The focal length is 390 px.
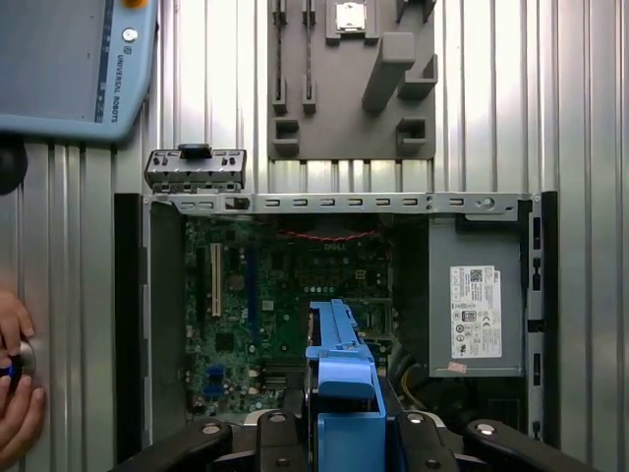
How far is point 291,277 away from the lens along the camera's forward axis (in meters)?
0.47

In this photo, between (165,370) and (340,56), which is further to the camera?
(340,56)

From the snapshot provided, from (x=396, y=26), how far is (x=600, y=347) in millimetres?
480

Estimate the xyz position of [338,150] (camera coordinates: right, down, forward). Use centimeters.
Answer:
(2.9, -11.1, 47.8)

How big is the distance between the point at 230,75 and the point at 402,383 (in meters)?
0.43

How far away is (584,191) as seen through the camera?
0.49 metres

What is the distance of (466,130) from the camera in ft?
1.60

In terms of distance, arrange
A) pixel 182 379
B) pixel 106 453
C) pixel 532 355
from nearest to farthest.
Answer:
1. pixel 532 355
2. pixel 182 379
3. pixel 106 453

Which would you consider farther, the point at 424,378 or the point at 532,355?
the point at 424,378

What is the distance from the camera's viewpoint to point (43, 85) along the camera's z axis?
0.46 meters

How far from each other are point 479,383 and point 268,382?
0.823ft

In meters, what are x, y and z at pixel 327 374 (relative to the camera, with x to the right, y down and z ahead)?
(0.004, 0.042, 0.124)

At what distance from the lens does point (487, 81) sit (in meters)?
0.49

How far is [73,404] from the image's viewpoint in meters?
0.49

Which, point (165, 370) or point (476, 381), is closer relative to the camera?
point (165, 370)

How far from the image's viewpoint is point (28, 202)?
0.48 m

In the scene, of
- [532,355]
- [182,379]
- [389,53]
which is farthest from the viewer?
[182,379]

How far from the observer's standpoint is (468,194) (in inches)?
12.29

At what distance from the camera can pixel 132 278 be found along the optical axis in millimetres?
313

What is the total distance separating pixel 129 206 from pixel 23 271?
0.29 metres

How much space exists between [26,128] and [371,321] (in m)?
0.47

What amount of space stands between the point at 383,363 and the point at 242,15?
46.5cm

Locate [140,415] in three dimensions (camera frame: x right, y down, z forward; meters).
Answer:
(-0.142, 0.142, 0.313)
